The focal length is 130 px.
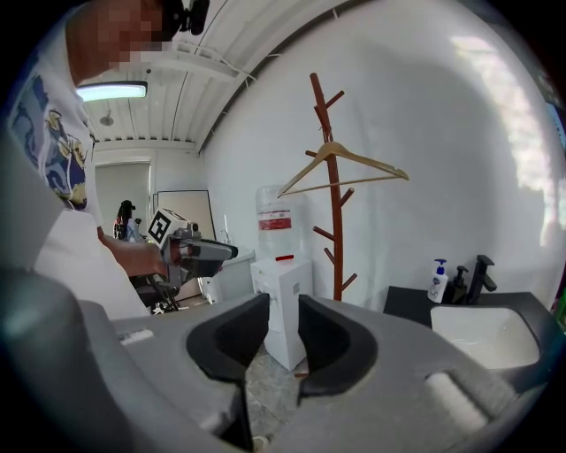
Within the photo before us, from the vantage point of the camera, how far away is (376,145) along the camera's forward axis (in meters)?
0.491

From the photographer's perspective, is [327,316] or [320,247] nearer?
[327,316]

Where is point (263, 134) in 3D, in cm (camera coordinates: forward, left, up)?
(102.4, 18.4, 79.3)

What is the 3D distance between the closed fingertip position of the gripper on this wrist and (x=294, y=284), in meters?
0.671

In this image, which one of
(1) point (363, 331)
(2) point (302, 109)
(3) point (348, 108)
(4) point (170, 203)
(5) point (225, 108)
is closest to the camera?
(1) point (363, 331)

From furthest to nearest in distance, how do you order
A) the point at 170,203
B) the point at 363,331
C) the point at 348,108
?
the point at 170,203 → the point at 348,108 → the point at 363,331

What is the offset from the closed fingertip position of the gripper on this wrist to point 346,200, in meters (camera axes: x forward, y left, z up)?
(0.276, -0.196, 0.131)

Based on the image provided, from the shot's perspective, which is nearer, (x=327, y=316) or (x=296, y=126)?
(x=327, y=316)

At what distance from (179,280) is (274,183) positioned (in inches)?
35.24

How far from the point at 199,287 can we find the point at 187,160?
2486mm

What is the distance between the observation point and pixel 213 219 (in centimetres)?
217.3

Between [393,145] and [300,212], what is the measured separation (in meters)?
0.625

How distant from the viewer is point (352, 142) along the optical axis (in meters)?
0.567

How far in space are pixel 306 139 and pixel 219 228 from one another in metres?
1.786

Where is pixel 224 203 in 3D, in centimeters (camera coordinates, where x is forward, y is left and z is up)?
(173.9, 82.9, 31.8)

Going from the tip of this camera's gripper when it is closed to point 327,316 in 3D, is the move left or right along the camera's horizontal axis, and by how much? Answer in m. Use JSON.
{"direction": "right", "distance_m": 0.033}

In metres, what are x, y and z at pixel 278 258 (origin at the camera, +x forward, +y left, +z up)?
(0.741, 0.035, -0.185)

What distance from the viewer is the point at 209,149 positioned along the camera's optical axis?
2.113 metres

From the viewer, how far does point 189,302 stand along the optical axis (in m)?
1.612

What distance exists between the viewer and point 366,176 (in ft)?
1.811

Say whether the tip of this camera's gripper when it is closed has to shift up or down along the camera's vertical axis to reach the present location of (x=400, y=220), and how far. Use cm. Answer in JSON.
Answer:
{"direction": "up", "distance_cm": 7.6}

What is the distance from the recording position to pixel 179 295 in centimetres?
162.5

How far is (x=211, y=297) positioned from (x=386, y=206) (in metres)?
1.653

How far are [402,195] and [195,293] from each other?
2.655 meters

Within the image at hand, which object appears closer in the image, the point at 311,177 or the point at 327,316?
the point at 327,316

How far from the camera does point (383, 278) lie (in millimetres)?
539

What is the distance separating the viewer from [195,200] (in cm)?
210.1
